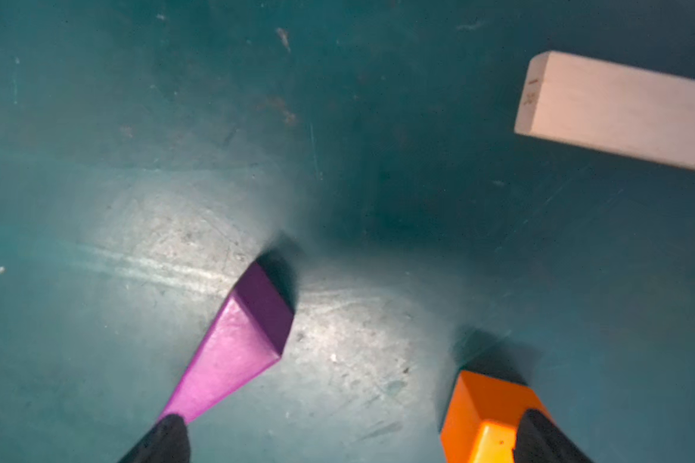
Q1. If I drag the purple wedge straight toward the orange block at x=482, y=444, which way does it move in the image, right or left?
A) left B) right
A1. B)

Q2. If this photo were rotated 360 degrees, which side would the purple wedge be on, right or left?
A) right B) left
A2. B)

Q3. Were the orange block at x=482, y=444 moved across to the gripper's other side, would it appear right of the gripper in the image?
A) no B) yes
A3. A)

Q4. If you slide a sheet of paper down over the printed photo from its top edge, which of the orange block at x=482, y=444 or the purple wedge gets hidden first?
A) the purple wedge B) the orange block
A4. A)

